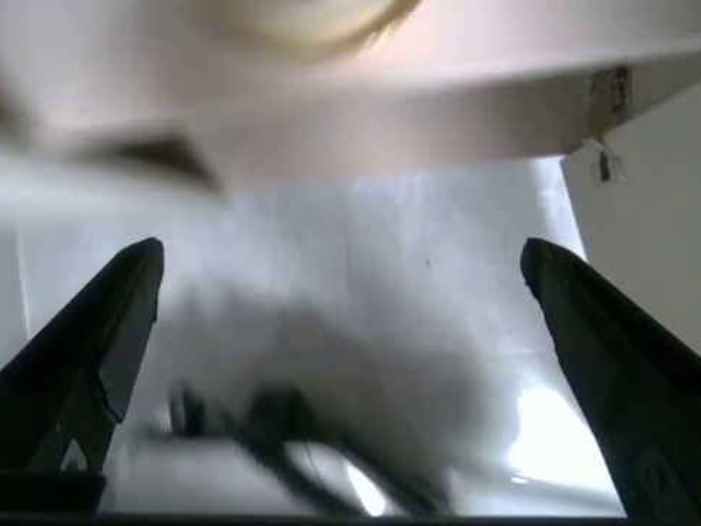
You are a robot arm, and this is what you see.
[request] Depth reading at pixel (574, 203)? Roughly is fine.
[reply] roughly 525 millimeters
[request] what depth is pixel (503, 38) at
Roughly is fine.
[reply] roughly 254 millimeters
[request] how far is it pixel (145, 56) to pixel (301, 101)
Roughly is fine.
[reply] roughly 102 millimeters
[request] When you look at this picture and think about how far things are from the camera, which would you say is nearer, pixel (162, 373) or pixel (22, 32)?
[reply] pixel (22, 32)
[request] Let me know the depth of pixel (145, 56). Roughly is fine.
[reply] roughly 281 millimeters
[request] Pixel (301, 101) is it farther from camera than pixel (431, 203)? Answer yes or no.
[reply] no
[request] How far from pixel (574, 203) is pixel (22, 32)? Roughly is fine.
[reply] roughly 510 millimeters
